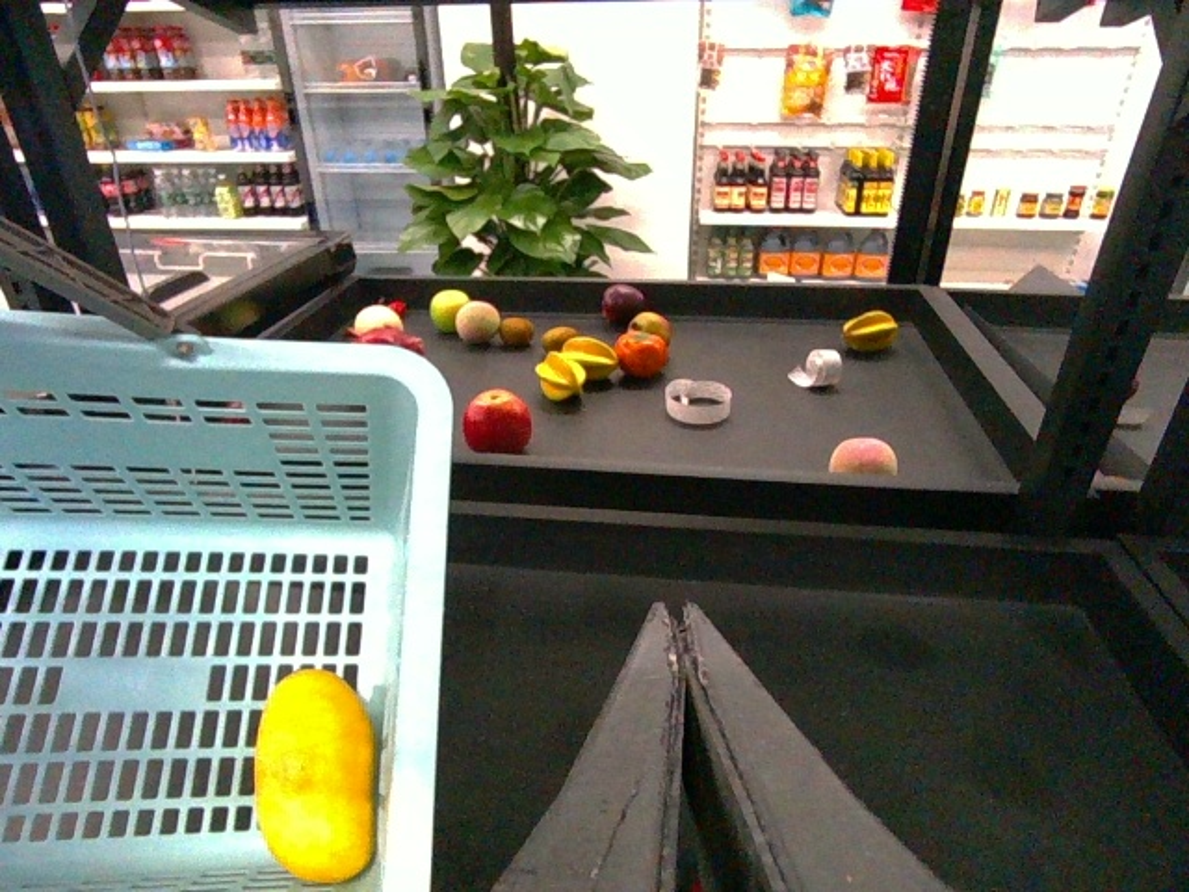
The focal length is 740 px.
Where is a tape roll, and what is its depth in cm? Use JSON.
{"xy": [699, 400], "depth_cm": 112.4}
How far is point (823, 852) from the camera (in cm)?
6.0
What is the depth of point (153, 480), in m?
0.445
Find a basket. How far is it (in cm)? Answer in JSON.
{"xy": [225, 446], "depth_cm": 41.0}
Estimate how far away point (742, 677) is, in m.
0.080
